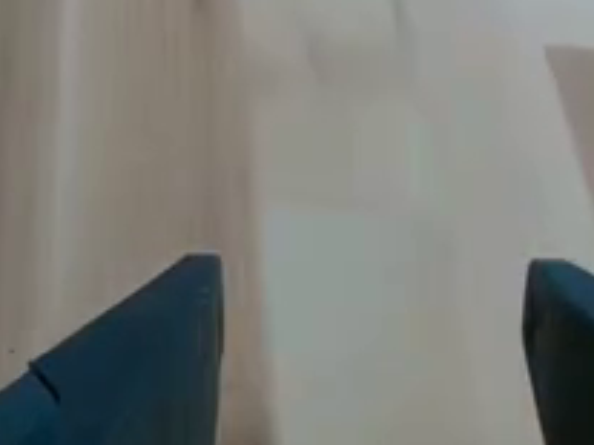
distance from camera to pixel <176, 222>? Measure in millimeters. Roughly is fine. Leave out the unit.
200
Depth estimate for pixel <466, 176>, please. Measure in millimeters. Roughly is fine. Leave out the unit.
227
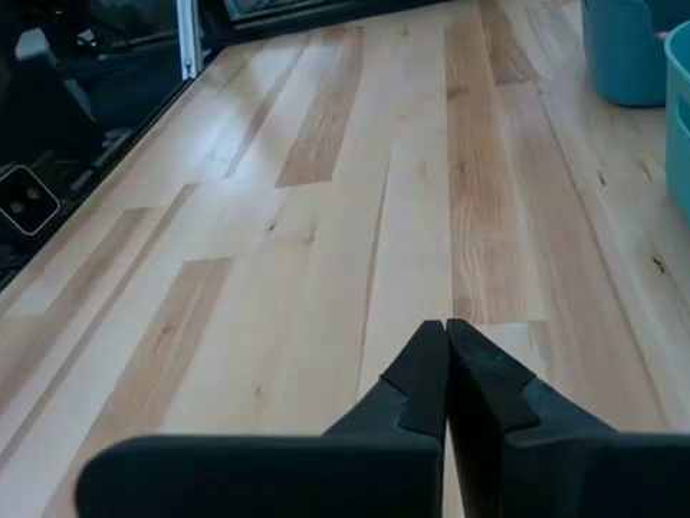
distance from camera to pixel <62, 363>? Measure in millimeters. Roughly is fine. Leave out the unit.
279
Depth estimate for pixel <259, 189>, please. Measure in millimeters. Roughly is fine. Leave out the unit.
367
